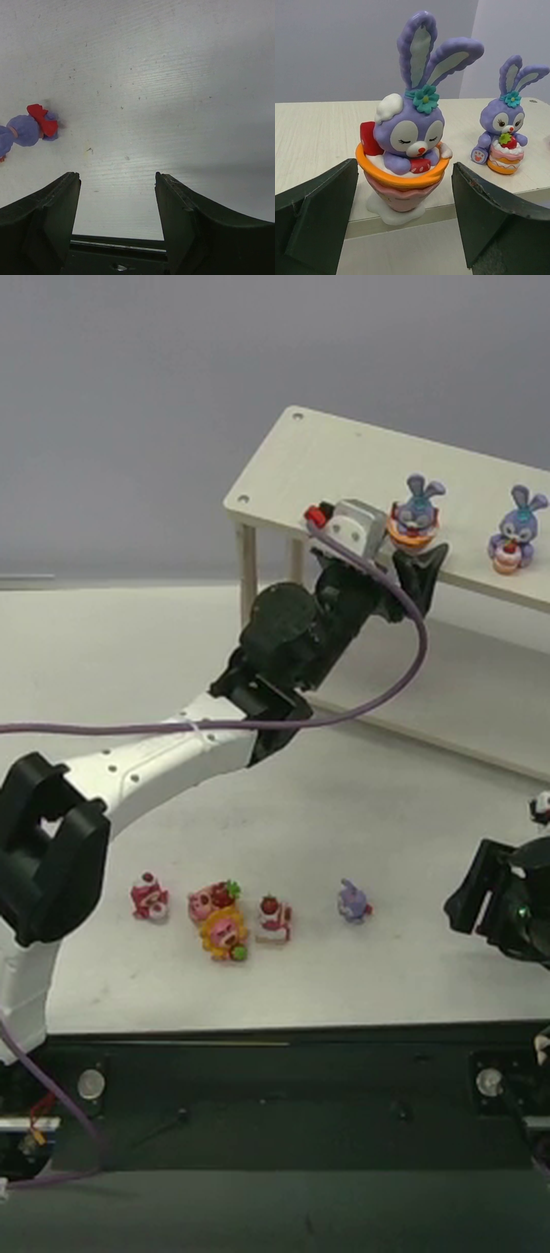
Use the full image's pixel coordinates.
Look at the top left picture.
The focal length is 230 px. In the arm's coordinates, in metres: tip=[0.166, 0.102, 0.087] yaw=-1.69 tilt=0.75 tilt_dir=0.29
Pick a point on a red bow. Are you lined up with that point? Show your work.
Red bow: pixel (47, 124)
Where the gripper would land if lowered vertically: (145, 139)
Offset right in the picture ≈ -0.106 m
Offset up in the picture ≈ 0.012 m
Picture right, in the arm's axes = (cos(yaw), sin(yaw)) = (cos(-1.69), sin(-1.69)) = (-0.119, -0.993)
Picture up, in the arm's axes = (-sin(yaw), cos(yaw)) = (0.993, -0.119)
Move = offset right × picture right + offset up × picture up = -0.106 × (-0.119, -0.993) + 0.012 × (0.993, -0.119) = (0.025, 0.104) m
New position = tip + move = (0.166, 0.102) + (0.025, 0.104) = (0.191, 0.206) m
Length of the move = √(0.025² + 0.104²) = 0.107 m
Lined up (within 0.02 m)? 0.107 ≥ 0.02, so no
